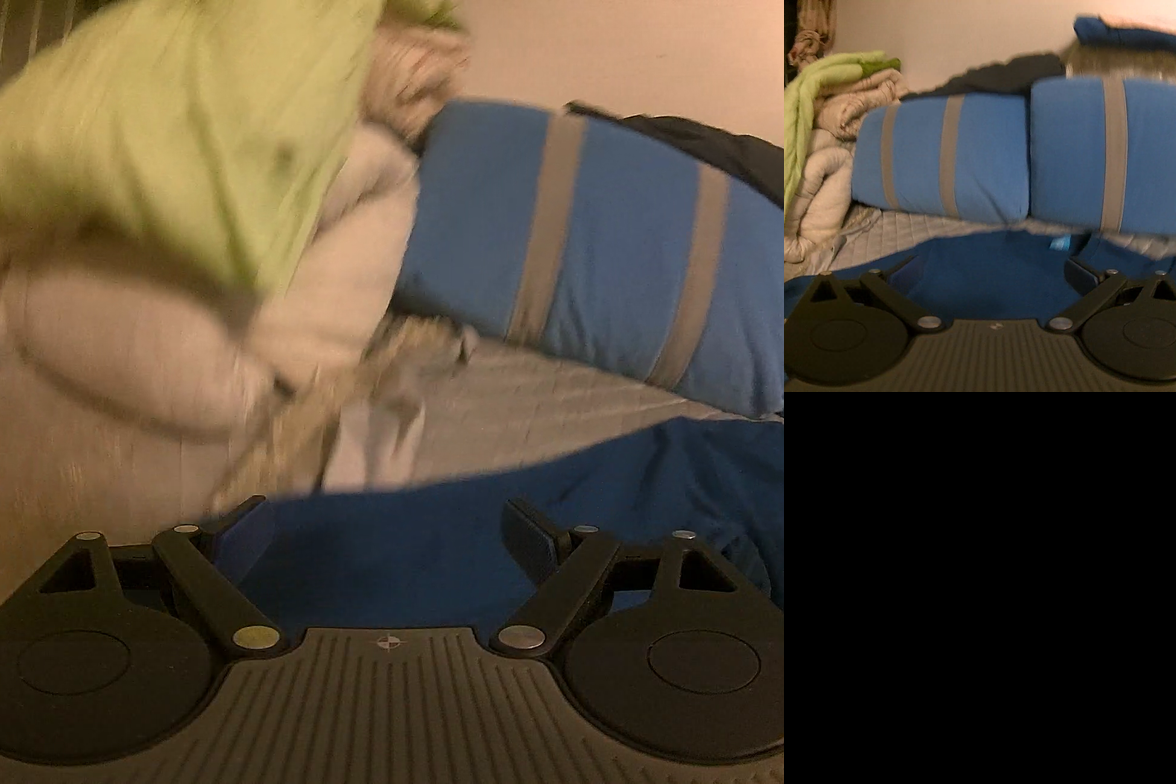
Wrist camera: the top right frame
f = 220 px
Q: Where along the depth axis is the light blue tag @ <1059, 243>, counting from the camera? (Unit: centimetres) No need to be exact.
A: 39 cm
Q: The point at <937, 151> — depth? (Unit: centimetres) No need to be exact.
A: 53 cm
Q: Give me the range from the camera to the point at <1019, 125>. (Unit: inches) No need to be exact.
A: 19 in
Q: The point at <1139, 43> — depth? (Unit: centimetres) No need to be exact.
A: 31 cm
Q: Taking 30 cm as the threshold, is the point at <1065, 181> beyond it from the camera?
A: yes
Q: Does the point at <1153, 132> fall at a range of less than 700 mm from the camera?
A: yes
